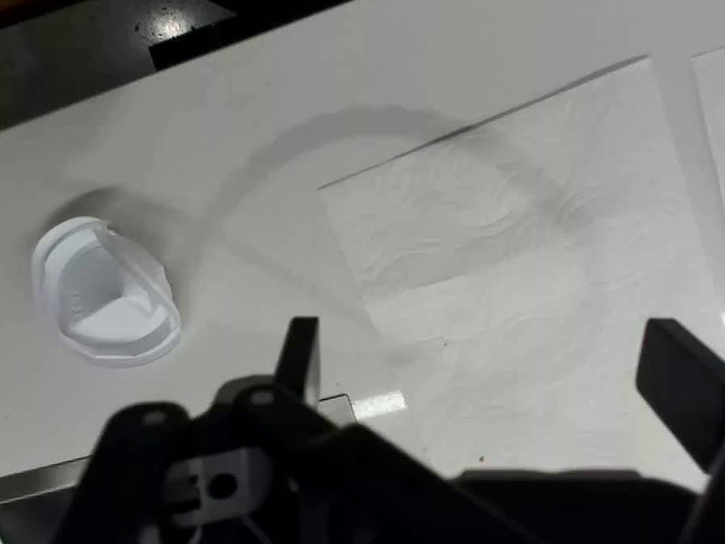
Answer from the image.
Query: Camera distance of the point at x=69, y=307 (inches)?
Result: About 13.7 inches
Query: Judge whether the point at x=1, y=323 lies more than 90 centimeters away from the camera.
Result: No
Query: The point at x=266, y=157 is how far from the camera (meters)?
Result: About 0.323 meters
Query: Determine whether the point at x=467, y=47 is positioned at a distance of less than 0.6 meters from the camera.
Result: Yes
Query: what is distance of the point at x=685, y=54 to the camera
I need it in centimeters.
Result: About 28.7 centimeters
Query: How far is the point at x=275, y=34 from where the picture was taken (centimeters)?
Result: About 30.5 centimeters
